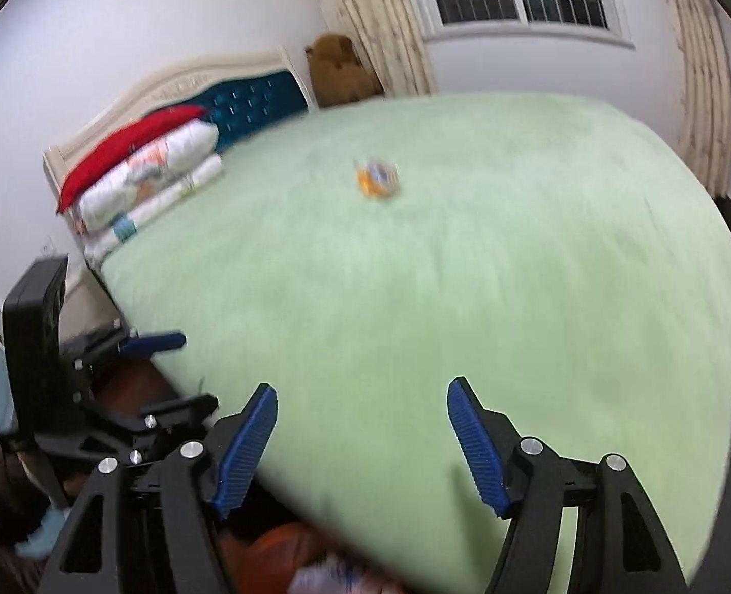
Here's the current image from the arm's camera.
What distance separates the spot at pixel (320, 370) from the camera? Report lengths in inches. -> around 8.4 inches
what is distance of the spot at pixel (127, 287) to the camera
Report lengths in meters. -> around 0.489 meters
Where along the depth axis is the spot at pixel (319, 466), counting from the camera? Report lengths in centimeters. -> around 16.1 centimeters
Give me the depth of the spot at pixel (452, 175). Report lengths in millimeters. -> around 424 millimeters
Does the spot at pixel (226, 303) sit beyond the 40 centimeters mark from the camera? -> no
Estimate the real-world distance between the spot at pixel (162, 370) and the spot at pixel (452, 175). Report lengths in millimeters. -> around 452 millimeters
